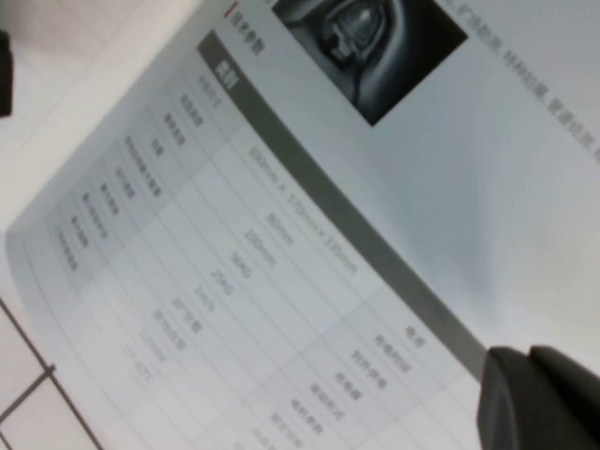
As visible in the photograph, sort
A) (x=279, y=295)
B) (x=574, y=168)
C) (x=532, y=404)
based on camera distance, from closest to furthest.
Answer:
1. (x=532, y=404)
2. (x=574, y=168)
3. (x=279, y=295)

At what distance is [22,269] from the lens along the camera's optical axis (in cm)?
22.4

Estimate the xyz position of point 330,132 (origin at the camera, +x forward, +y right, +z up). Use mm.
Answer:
(176, 10, 32)

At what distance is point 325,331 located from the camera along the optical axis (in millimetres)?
180

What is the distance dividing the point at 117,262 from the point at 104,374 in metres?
0.042

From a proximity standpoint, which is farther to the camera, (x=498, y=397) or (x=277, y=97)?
(x=277, y=97)

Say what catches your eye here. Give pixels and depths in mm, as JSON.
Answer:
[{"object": "page", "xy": [282, 235], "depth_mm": 182}]

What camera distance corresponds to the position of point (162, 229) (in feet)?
0.647

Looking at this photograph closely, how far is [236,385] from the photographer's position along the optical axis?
192 mm

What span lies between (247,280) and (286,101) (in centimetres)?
5.9

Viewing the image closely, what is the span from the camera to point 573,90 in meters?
0.153

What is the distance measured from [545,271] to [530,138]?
37mm

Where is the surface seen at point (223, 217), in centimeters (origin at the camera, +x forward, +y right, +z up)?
(18.9, -2.5, 0.7)

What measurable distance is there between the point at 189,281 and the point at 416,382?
8.1 cm

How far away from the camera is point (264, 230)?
0.184m

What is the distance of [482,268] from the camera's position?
0.543 feet

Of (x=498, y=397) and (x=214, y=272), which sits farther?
(x=214, y=272)

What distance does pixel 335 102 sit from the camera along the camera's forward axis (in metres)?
0.175
